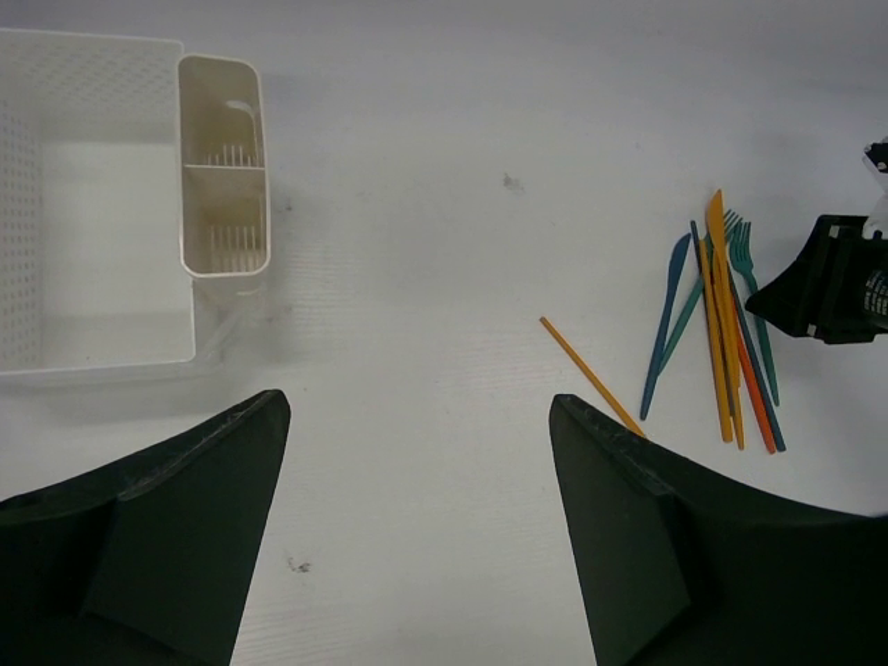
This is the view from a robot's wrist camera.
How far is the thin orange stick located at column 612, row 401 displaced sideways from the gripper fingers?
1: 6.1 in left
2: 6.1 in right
2: 6.1 in right
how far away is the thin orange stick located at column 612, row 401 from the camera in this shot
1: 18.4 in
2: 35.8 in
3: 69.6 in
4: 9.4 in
1: 18.4 in
